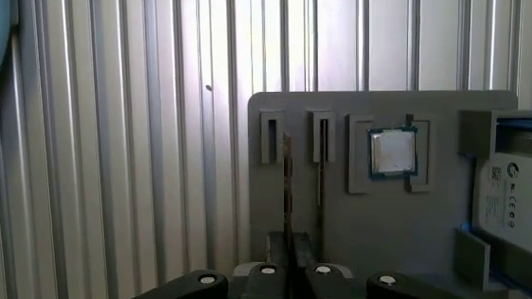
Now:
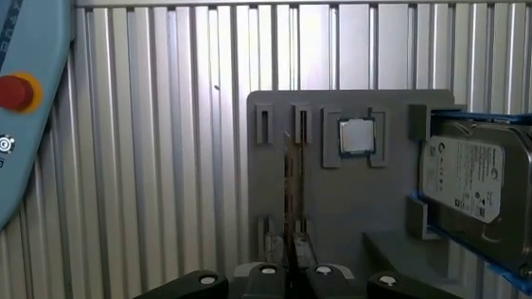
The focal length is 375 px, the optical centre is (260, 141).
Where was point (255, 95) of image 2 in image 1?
[259, 98]
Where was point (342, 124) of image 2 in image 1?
[374, 136]
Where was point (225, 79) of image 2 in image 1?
[220, 77]
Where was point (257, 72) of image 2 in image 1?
[262, 67]
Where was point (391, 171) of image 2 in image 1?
[436, 197]
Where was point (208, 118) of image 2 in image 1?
[198, 127]
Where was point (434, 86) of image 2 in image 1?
[492, 86]
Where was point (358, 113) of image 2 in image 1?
[394, 121]
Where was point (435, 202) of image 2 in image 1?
[500, 241]
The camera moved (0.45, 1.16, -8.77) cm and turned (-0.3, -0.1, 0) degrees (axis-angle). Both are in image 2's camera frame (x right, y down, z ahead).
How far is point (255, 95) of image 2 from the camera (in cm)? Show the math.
Match in image 1: (259, 98)
Lens distortion: small
With the camera's turn undone = (259, 98) rotated by (0.3, 0.1, 0) degrees = (260, 96)
Parallax in x = 260 - 255 = 5 px, too small to triangulate
Estimated depth ≈ 36.4 cm
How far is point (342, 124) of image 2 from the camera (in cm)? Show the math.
Match in image 1: (374, 136)
Lens distortion: small
With the camera's turn undone = (374, 136) rotated by (0.3, 0.1, 0) degrees = (375, 134)
Parallax in x = 375 - 342 = 33 px
Pixels from centre = 375 - 260 = 115 px
Depth = (focal length * move right - pixels from centre * move ahead) / parallax = (375 * 0.45 - 115 * (-8.77)) / 33 = (168.75 - (-1008.55)) / 33 = 1177.3 / 33 = 35.7 cm
